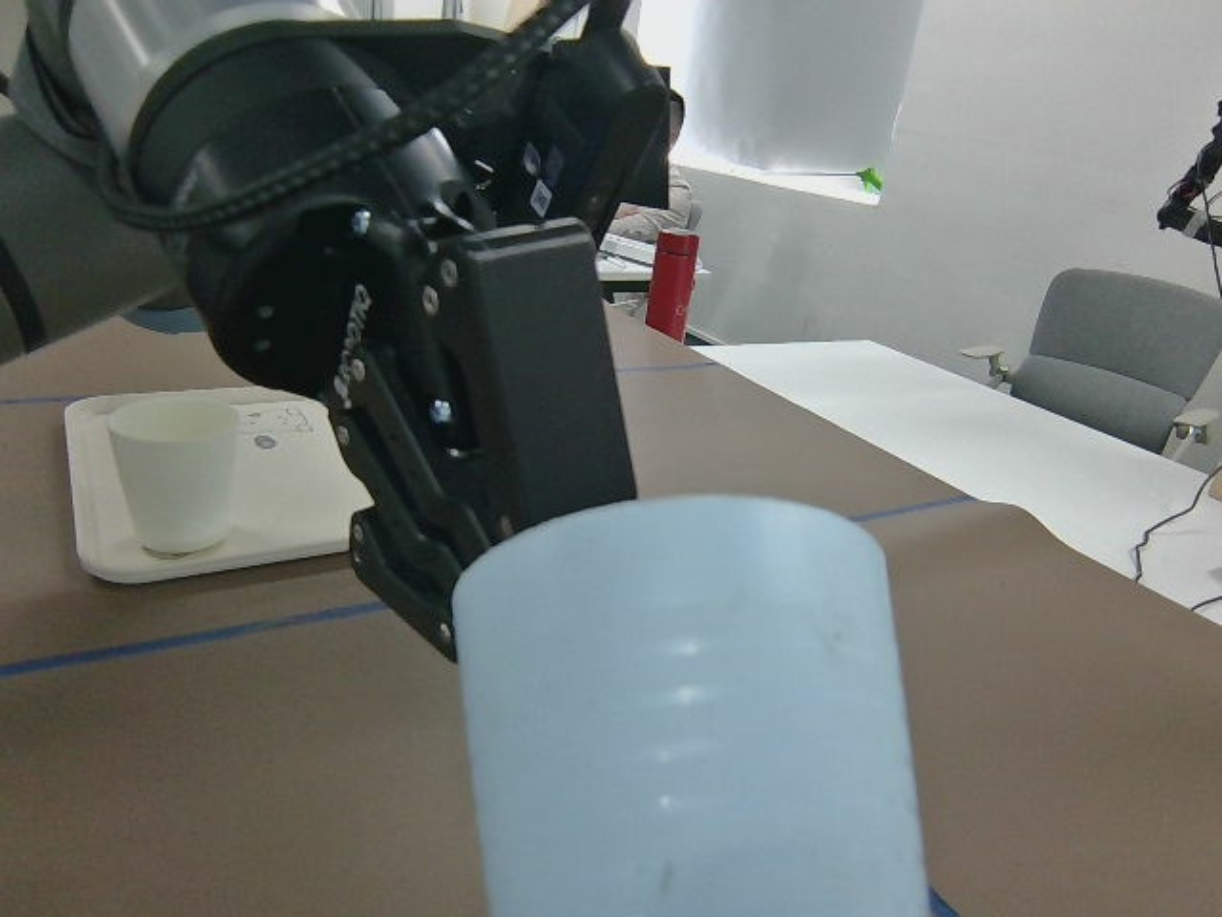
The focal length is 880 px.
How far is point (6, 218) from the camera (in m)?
0.298
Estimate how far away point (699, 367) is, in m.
1.110
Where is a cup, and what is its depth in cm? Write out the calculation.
Pixel: (172, 440)
Opposite edges: (172, 396), (172, 553)
Size in the image = 553 - 396 = 157 px
True size ≈ 9.9 cm
Depth = focal length * true size / size in the image = 880 * 9.9 / 157 = 55.5 cm
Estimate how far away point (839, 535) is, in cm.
14.8
